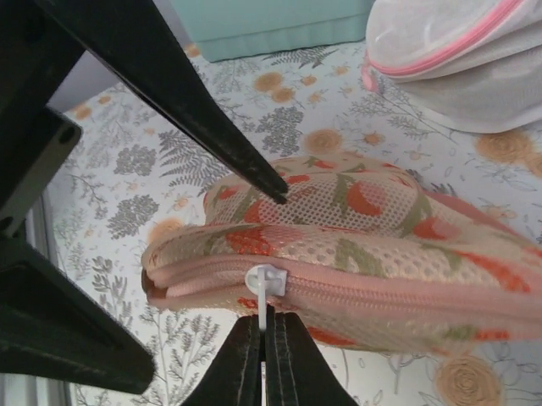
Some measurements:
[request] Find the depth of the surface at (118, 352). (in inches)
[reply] 4.3
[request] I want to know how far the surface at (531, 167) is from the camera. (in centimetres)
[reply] 32.3
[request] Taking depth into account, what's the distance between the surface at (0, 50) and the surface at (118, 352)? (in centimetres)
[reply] 8.7
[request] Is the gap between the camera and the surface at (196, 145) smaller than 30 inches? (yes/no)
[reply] Yes
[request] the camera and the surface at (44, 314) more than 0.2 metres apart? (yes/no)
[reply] No
